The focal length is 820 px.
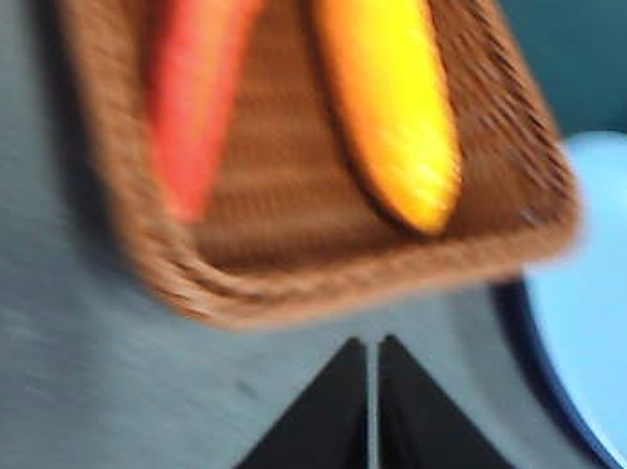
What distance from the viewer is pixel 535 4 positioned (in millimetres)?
502

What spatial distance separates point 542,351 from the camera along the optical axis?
1.199 feet

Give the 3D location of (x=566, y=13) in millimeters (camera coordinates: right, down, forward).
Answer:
(163, -142, 514)

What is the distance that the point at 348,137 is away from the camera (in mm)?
357

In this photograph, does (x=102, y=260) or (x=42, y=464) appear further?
(x=102, y=260)

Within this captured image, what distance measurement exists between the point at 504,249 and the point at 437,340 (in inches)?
2.60

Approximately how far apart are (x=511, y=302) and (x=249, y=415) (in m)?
0.145

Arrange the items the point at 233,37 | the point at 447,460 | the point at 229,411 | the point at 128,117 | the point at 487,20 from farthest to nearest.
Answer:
the point at 487,20 → the point at 233,37 → the point at 229,411 → the point at 128,117 → the point at 447,460

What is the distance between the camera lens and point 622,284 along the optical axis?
0.428m

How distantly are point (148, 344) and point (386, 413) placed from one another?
206mm

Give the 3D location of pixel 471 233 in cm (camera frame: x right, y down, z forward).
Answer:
(6.8, 0.0, 35.2)

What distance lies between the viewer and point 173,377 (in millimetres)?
298

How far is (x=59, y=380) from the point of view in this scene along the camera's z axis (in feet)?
0.919

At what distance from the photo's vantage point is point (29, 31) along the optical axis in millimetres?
328

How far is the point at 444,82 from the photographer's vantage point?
0.375 metres

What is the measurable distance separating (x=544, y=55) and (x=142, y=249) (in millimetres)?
326

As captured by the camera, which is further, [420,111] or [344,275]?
[420,111]

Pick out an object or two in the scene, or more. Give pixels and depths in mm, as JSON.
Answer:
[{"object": "carrot", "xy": [206, 51], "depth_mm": 313}]
